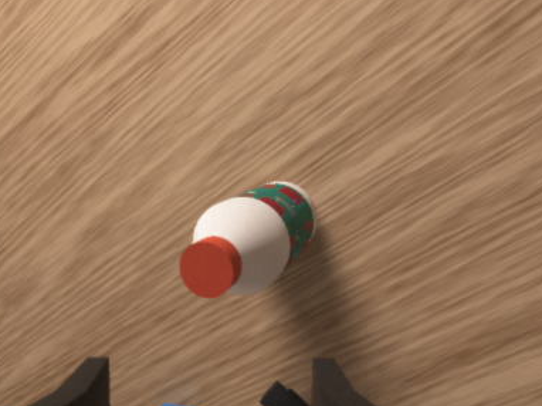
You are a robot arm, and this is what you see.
Question: Please report the distance between the lens and the point at (3, 145). Use cm. Return JSON.
Answer: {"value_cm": 44}

Question: How far does the point at (369, 78) lie from the point of view of this shot, in cm? Return JSON.
Answer: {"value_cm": 33}

Question: Tell me if the point at (251, 132) is beyond 59 cm from the camera. Return JSON.
Answer: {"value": false}

Question: Okay, the point at (206, 14) versus the bottle located at (249, 240): which one's closer to the camera? Return JSON.
Answer: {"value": "bottle located at (249, 240)"}

Question: What distance separates the point at (427, 344) from the camera, in cm? Return JSON.
Answer: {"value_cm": 35}

Question: please estimate depth for the point at (412, 58)
Use cm. Return JSON.
Answer: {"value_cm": 32}

Question: distance camera the point at (322, 115)
Use cm. Return JSON.
Answer: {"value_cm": 35}

